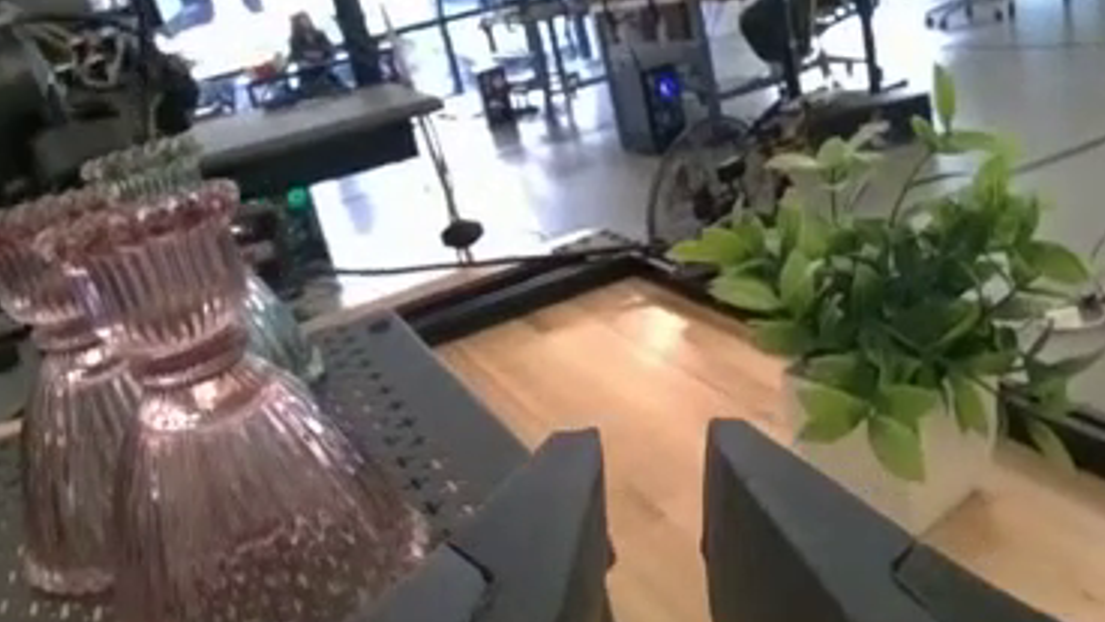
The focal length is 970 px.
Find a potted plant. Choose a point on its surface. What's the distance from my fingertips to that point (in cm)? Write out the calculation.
Where the fingertips would meet: at (661, 462), depth ≈ 10.9 cm
Potted plant: at (893, 298), depth ≈ 36.7 cm
Forward = object depth - fingertip depth = 36.7 - 10.9 = 25.8 cm
Right of the fingertips ≈ 11.3 cm
Down from the fingertips ≈ -1.8 cm
Total distance = sqrt(forward^2 + right^2 + down^2) = sqrt(25.8^2 + 11.3^2 + (-1.8)^2) = 28.2 cm
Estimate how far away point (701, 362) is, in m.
0.619
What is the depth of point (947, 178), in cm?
38.8
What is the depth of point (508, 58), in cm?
500.5
